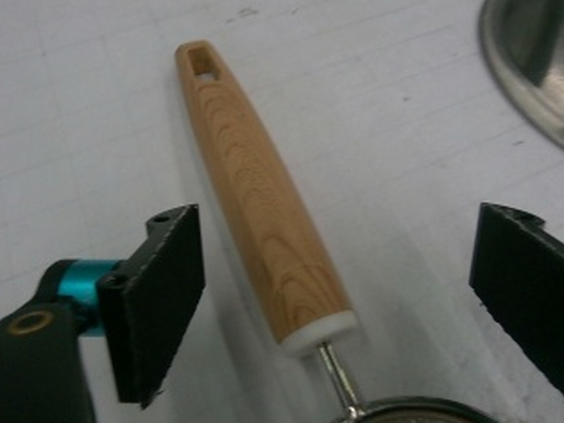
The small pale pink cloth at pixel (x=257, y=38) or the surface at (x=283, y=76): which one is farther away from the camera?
Not visible.
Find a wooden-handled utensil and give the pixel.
(x=264, y=199)
